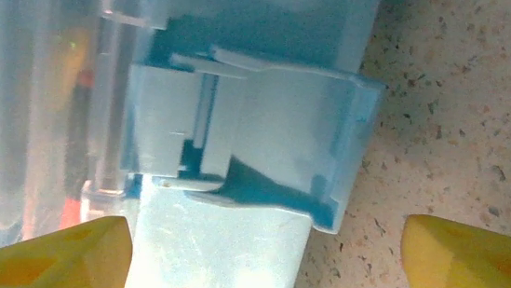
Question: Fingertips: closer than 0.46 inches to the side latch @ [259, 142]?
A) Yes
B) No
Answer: B) No

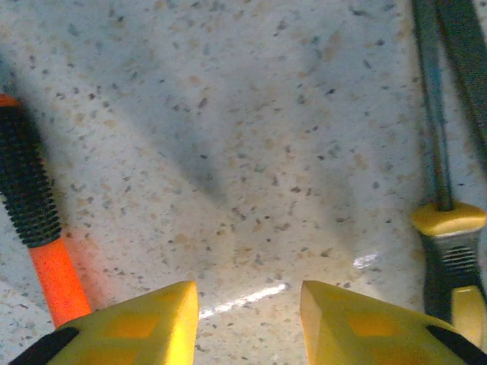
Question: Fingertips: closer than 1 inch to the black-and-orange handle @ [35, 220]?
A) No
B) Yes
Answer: A) No

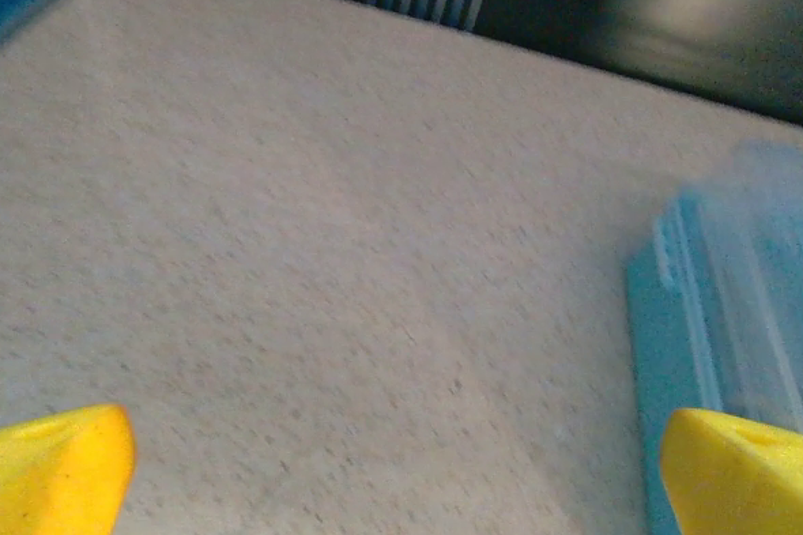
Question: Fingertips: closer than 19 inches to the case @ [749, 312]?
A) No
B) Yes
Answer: B) Yes

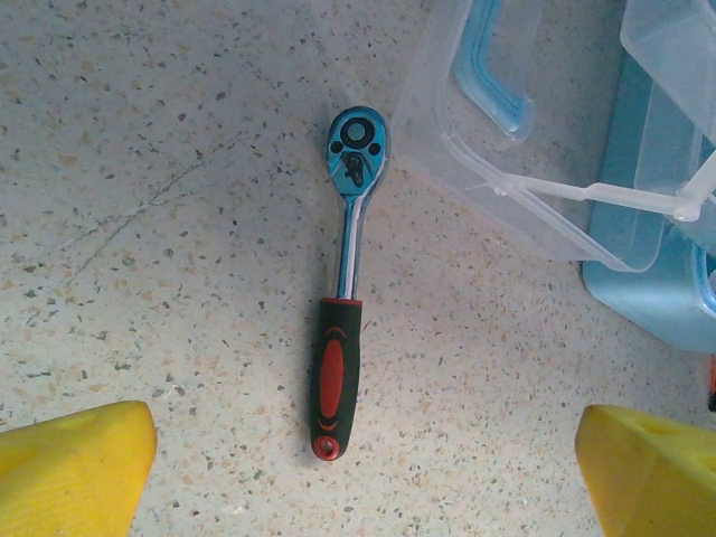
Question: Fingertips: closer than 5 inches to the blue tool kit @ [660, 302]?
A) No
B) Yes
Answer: A) No

